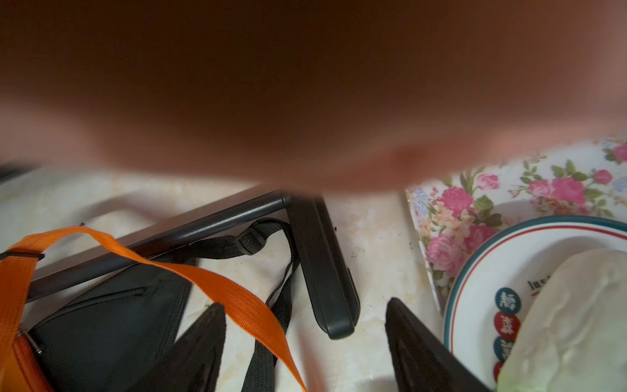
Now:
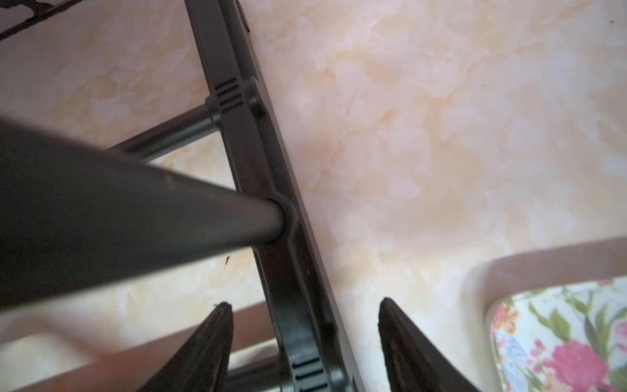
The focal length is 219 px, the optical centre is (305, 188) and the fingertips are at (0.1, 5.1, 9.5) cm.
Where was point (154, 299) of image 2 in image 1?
[200, 184]
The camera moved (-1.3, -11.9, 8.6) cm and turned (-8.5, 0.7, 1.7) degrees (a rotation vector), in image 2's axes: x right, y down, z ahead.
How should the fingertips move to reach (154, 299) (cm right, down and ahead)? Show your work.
Match in image 1: (200, 184)
Lens distortion: small
Without the rotation = (200, 184) rotated by (8.5, -0.7, -1.7) degrees = (195, 154)
Disparity in y = 154 - 299 = -145 px
Pixels from centre = 154 - 188 = -34 px
Depth = (focal length × move down - pixels from centre × move ahead) / disparity = (219 × (-11.9) - (-34) × 8.6) / (-145) = (-2606.1 - (-292.4)) / (-145) = -2313.7 / (-145) = 16.0 cm
Right of the camera ≈ -11.0 cm
Down from the camera ≈ 7.6 cm
Offset = (right, down, depth) - fingertips = (-11.0, 7.6, 16.0) - (0.1, 5.1, 9.5) = (-11.1, 2.5, 6.5) cm
Between the fingers? no
